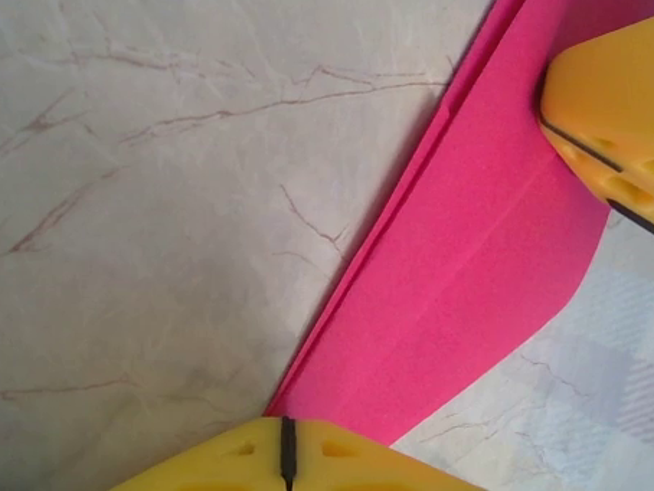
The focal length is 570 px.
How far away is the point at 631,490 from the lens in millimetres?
420

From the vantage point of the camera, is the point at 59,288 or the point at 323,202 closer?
the point at 59,288

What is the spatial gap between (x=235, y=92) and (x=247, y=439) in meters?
0.05

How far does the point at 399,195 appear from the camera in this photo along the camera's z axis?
0.330ft

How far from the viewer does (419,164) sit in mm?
103

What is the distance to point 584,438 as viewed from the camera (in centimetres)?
26.3

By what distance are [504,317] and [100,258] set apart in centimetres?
11.5

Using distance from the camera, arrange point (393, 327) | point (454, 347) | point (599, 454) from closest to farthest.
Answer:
point (393, 327) → point (454, 347) → point (599, 454)

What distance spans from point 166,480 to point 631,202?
0.12 metres

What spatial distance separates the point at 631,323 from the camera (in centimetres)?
26.6

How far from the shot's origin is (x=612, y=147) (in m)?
0.12

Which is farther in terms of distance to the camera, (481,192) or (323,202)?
(481,192)

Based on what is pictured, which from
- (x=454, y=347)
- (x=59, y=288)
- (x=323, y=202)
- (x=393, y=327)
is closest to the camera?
(x=59, y=288)

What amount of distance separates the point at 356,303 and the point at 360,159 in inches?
1.01

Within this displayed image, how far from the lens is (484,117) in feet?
0.37

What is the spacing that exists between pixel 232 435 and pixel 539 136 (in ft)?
0.32

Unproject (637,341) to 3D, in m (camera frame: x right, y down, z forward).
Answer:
(0.151, 0.047, 0.286)

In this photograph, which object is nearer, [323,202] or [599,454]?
[323,202]

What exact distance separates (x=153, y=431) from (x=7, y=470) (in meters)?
0.02

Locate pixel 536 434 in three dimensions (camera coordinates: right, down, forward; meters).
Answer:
(0.074, 0.067, 0.207)

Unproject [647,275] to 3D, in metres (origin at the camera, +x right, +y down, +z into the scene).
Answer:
(0.142, 0.013, 0.260)

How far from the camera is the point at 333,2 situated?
77 millimetres

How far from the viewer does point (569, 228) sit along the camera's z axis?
0.16m
